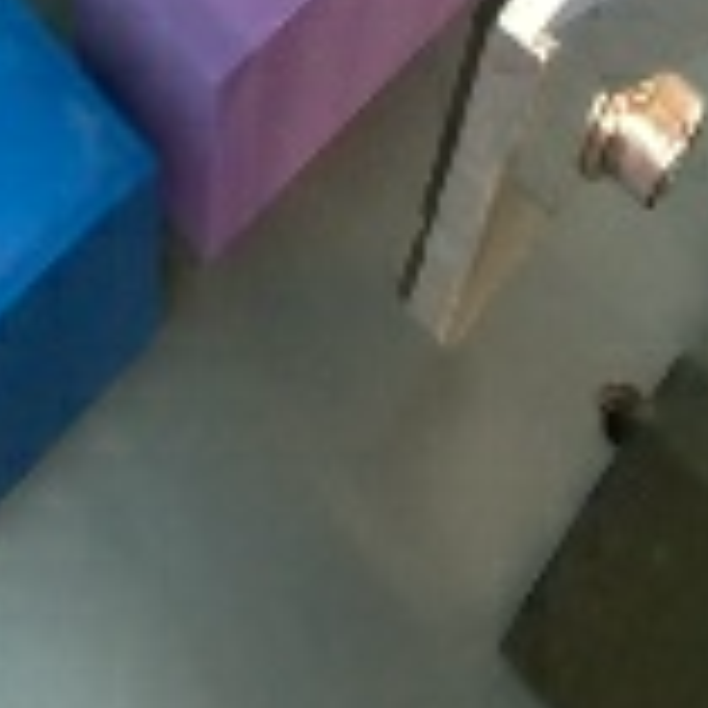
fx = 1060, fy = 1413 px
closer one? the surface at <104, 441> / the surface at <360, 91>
surface at <104, 441>

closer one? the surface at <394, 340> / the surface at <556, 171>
surface at <556, 171>

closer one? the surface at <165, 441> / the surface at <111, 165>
surface at <111, 165>

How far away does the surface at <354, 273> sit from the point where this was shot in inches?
6.1

